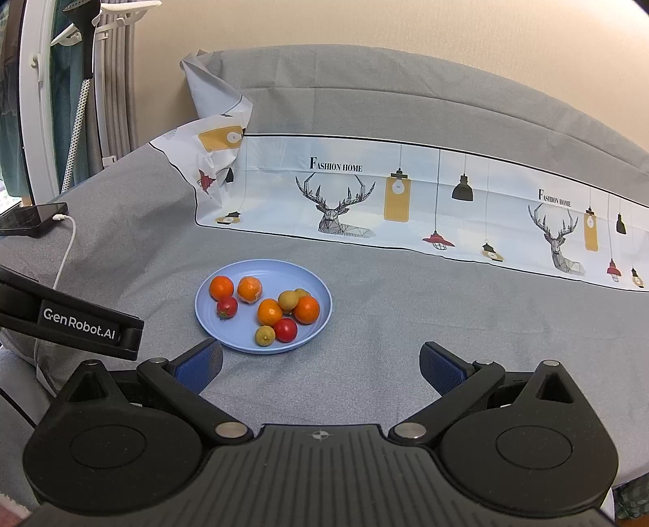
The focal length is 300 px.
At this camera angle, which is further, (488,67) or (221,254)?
(488,67)

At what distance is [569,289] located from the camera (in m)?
0.535

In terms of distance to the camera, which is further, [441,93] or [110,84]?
[110,84]

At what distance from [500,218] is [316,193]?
47.6 centimetres

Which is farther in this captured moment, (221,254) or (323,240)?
(323,240)

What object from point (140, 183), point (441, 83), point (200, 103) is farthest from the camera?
point (200, 103)

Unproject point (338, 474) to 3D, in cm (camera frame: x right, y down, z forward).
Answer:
(0.3, 3.7, 4.6)

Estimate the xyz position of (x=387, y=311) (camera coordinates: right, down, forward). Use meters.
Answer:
(0.100, 0.062, 0.459)

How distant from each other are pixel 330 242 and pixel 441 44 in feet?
2.186

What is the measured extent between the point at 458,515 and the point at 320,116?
754 mm

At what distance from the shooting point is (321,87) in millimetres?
637

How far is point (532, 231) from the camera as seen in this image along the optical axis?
25.77 inches

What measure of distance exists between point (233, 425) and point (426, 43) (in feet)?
3.100

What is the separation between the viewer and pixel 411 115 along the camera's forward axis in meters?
0.636

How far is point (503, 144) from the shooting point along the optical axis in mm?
621

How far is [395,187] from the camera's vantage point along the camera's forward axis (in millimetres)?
696

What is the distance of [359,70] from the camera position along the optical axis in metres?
0.612

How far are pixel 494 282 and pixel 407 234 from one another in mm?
225

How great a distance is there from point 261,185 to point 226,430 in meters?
0.737

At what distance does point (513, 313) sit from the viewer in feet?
1.522

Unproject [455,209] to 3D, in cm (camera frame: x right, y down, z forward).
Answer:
(32.8, -15.2, 68.5)

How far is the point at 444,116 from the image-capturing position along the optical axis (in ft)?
2.045

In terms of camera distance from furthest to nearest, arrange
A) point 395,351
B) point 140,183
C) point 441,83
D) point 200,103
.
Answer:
point 200,103, point 441,83, point 140,183, point 395,351
